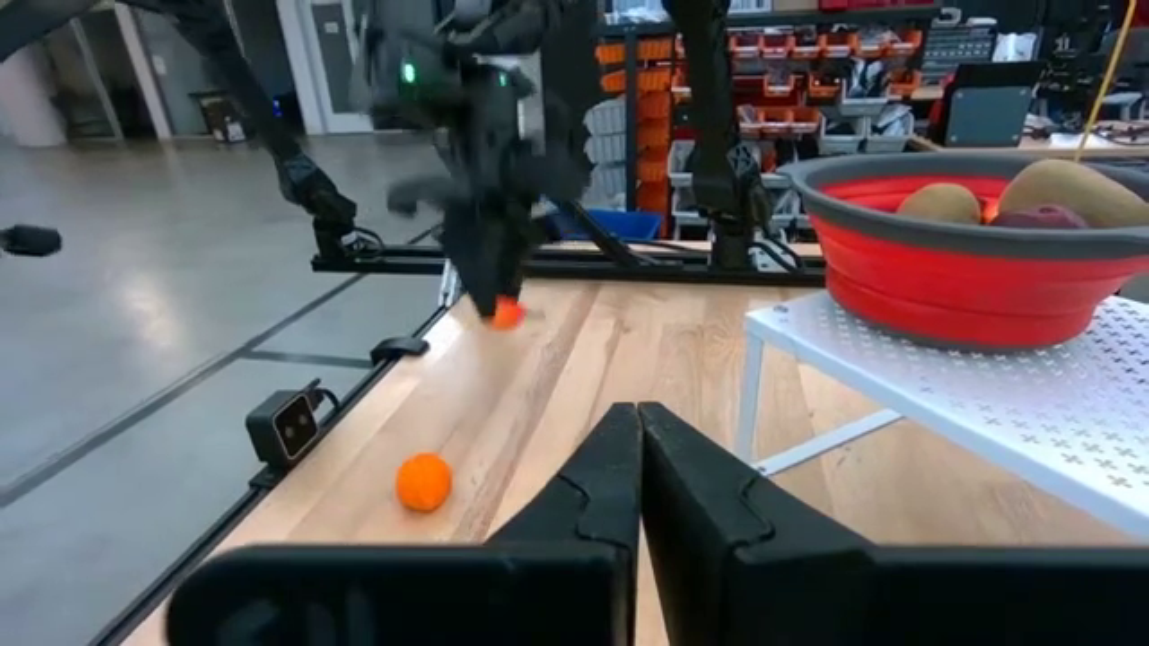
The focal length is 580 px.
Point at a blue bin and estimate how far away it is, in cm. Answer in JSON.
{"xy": [632, 225], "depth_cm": 259.1}
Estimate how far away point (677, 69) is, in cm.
235.2
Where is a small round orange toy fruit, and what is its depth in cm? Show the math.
Position in the image: (424, 472)
Edge pixels: (416, 511), (430, 455)
Size in pixels = √((430 − 416)² + (511 − 455)²) = 58 px
Actual size ≈ 4.0 cm
Distance from the camera = focal length × actual size / size in pixels = 580 × 4.0 / 58 = 40.0 cm
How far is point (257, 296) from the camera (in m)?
3.000
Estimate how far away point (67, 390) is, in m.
2.230
